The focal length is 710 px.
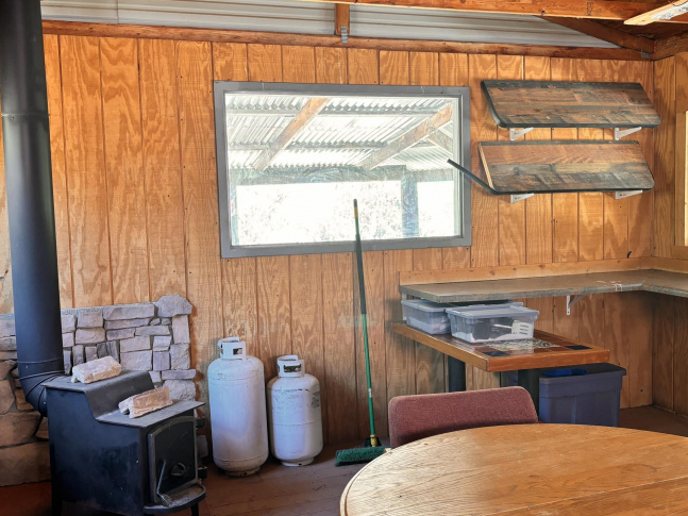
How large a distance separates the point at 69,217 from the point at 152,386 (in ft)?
3.64

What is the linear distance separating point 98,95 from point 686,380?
408 cm

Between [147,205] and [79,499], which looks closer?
[79,499]

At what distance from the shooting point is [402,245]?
14.2 feet

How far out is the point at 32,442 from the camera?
374cm

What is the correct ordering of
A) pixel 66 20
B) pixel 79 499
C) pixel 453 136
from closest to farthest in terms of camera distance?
pixel 79 499
pixel 66 20
pixel 453 136

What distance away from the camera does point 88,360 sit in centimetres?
380

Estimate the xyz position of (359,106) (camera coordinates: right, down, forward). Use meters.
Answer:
(0.10, -0.92, 4.29)

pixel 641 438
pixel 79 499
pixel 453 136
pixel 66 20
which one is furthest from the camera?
pixel 453 136

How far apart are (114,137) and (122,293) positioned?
85cm

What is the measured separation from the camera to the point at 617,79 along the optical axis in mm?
4753

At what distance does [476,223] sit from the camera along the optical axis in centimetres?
449

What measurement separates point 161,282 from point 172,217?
0.37 metres

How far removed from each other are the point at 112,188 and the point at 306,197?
1.11 meters

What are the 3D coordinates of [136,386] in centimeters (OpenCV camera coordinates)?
(-96, 59, 325)

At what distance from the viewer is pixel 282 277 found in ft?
13.7

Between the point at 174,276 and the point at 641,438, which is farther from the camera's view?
the point at 174,276

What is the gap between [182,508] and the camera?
303cm

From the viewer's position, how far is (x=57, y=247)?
12.5ft

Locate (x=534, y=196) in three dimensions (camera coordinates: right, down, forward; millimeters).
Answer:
(1234, -400, 4585)

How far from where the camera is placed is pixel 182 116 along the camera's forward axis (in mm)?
3937

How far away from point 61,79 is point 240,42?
0.99 meters
